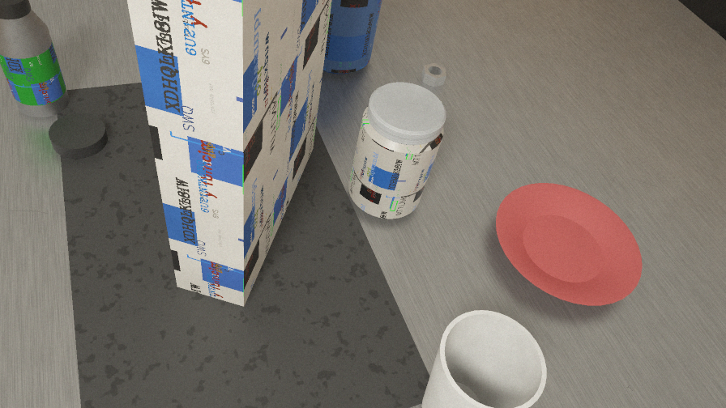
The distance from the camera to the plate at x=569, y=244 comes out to 54.5 cm.
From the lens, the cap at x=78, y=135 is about 52.1 cm away.
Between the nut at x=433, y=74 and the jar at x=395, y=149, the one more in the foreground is the jar.
